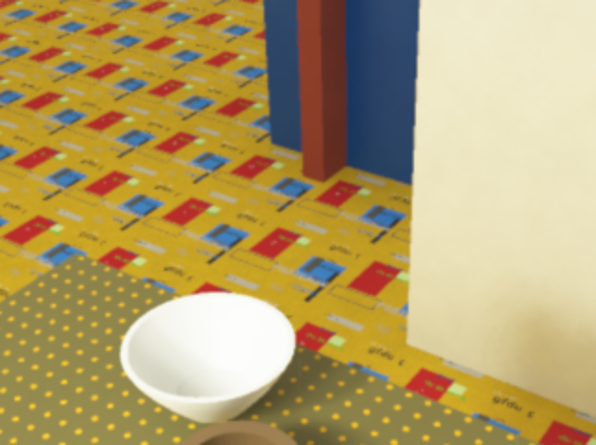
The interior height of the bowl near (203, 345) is 5.3 centimetres.
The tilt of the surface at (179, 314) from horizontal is 62°.
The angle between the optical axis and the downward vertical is 58°.
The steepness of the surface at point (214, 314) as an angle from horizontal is 60°.
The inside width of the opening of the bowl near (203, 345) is 13.5 centimetres.
